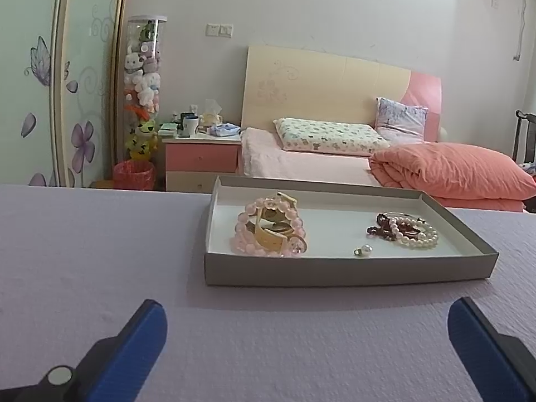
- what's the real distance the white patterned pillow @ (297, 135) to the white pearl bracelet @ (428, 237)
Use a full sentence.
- The segment joining the white patterned pillow @ (297, 135) and the white pearl bracelet @ (428, 237) has a length of 151.5 centimeters.
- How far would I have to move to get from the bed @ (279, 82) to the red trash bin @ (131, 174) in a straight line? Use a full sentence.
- The direct distance between the bed @ (279, 82) and the red trash bin @ (131, 174) works out to 109.1 centimeters.
